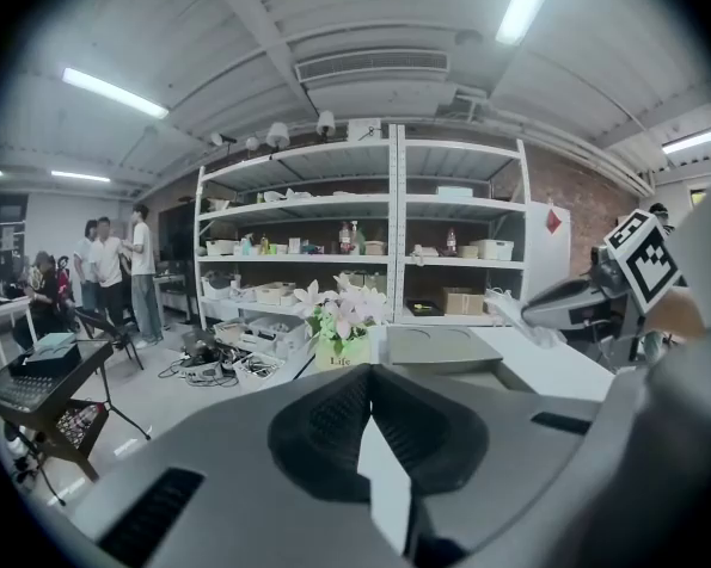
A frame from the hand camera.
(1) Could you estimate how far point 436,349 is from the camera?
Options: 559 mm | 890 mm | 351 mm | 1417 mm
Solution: 351 mm
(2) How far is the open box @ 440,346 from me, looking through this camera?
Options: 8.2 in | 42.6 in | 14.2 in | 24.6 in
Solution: 14.2 in
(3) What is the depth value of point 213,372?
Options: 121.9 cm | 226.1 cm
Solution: 121.9 cm
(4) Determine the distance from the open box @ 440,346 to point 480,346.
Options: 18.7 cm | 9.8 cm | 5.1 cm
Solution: 9.8 cm
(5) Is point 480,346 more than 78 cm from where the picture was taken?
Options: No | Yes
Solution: No
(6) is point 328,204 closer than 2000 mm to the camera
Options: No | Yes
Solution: Yes
